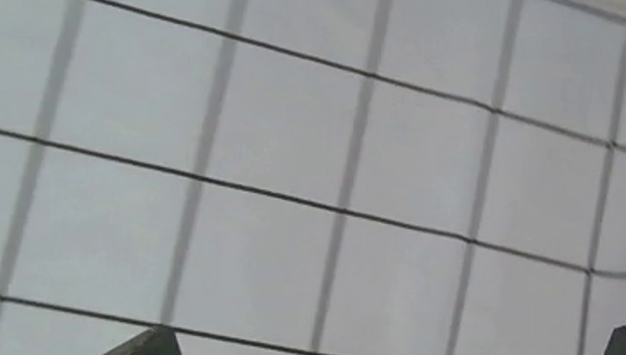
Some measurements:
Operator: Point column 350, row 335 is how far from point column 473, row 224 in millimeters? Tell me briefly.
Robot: Roughly 99 mm.
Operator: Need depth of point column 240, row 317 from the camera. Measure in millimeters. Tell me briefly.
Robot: Maybe 407 mm.
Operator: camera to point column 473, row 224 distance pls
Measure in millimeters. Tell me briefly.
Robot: About 439 mm from the camera.
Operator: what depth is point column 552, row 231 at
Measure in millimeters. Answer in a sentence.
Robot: I'd estimate 446 mm.
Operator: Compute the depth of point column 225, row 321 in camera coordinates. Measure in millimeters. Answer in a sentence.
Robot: It's about 406 mm away.
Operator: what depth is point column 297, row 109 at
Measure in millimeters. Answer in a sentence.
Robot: I'd estimate 433 mm.
